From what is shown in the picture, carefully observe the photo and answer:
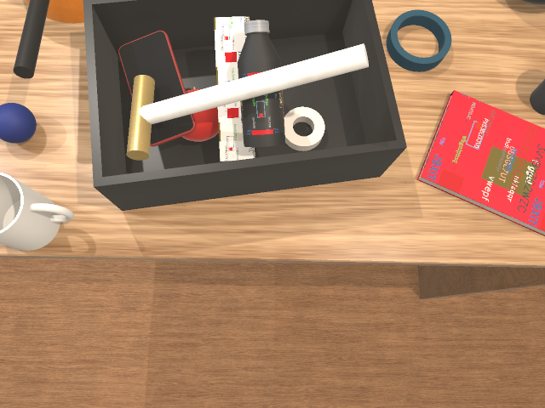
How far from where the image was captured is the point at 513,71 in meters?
0.727

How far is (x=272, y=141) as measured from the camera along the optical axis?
1.801 feet

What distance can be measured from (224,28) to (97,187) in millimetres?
256

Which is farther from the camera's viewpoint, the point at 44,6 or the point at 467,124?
the point at 467,124

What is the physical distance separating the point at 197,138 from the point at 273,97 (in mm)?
144

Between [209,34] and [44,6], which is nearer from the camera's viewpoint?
[44,6]

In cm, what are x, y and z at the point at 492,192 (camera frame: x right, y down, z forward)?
(32.2, -1.7, 65.6)

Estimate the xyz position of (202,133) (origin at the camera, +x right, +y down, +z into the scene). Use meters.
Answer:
(-0.097, -0.097, 0.619)

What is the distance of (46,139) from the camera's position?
0.661 meters

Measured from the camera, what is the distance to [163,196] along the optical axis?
1.979 feet

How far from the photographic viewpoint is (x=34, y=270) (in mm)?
1428

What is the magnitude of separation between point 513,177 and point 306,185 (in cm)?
30.9

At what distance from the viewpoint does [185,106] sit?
535 mm

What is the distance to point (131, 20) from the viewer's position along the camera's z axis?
62.6cm

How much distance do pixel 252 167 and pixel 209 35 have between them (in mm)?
265

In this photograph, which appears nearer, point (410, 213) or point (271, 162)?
point (271, 162)

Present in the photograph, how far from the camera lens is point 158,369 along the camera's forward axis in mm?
1372
